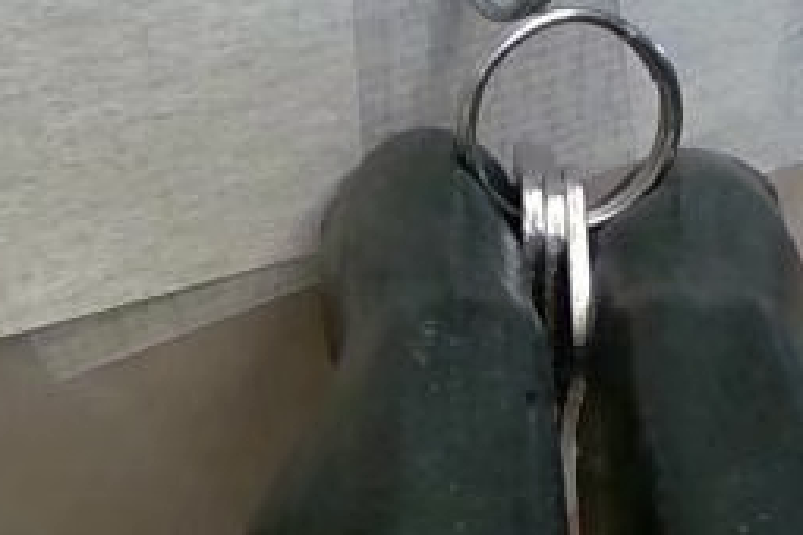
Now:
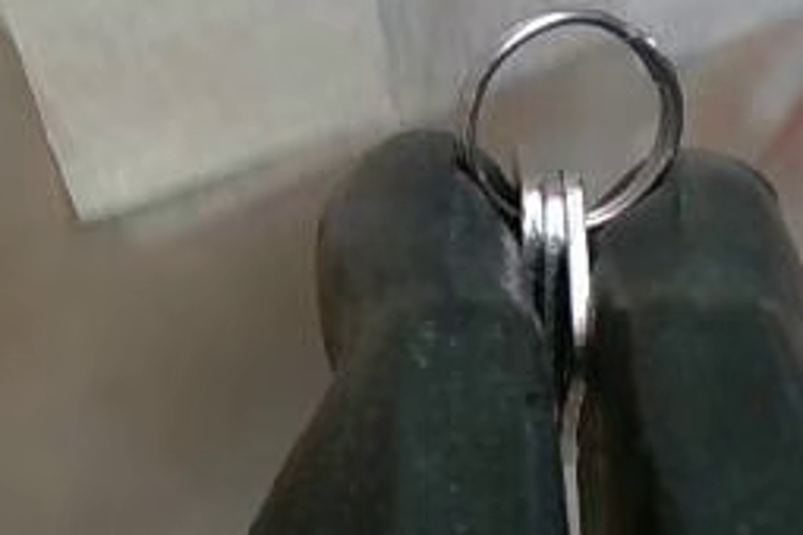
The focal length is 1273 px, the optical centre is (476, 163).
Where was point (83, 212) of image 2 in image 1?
out of view
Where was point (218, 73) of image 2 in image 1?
[165, 172]
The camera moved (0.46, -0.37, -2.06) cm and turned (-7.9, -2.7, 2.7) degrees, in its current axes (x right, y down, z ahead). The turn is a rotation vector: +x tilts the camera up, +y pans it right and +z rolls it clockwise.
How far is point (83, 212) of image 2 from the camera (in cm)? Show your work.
In image 1: out of view, so can't triangulate
Estimated depth ≈ 12.3 cm
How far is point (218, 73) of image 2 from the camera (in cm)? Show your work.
In image 1: (165, 172)
Lens distortion: small
Corrected for the turn = (165, 172) rotated by (7.9, 2.7, -2.7) degrees = (222, 10)
Disparity in y = 10 − 73 = -63 px
Pixels from centre = 10 − 163 = -153 px
Depth = (focal length × move down − pixels from centre × move ahead) ÷ disparity = (1273 × (-0.37) − (-153) × (-2.06)) ÷ (-63) = (-471.01 − 315.18) ÷ (-63) = -786.19 ÷ (-63) = 12.5 cm
